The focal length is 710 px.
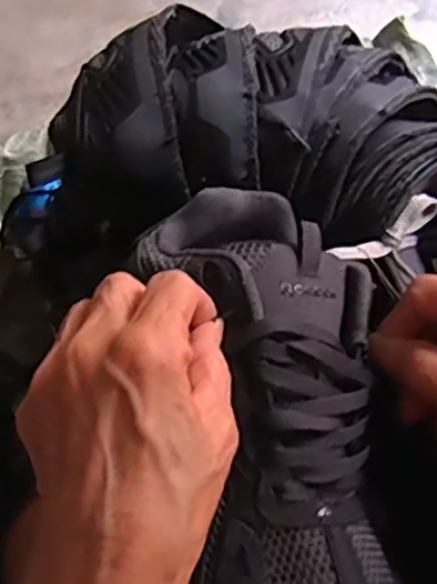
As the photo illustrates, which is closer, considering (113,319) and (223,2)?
(113,319)

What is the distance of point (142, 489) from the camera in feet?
0.741

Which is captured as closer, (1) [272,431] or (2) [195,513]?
(2) [195,513]

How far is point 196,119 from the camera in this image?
18.20 inches

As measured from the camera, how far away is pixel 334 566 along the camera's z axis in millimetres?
296

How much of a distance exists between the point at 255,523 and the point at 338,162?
0.265m

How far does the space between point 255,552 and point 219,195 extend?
0.587 feet

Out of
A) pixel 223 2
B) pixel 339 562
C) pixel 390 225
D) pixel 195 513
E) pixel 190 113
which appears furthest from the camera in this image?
pixel 223 2

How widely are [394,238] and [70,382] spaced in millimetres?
237

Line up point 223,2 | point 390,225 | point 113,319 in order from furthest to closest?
point 223,2 > point 390,225 > point 113,319

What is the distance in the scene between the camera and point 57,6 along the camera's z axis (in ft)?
3.277

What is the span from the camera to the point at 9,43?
3.150ft

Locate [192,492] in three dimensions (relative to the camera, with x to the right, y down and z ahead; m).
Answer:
(-0.009, 0.066, 0.233)

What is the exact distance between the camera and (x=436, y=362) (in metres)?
0.316

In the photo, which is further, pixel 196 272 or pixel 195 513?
pixel 196 272

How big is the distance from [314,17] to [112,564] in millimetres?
954

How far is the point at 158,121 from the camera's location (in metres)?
0.436

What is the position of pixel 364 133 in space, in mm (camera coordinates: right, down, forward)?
(95, -105, 481)

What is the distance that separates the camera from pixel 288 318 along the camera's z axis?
0.314 meters

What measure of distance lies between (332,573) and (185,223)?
0.581 feet

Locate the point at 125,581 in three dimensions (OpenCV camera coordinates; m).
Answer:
(-0.029, 0.090, 0.218)

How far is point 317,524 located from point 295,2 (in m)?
0.891

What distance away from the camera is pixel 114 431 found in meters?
0.232
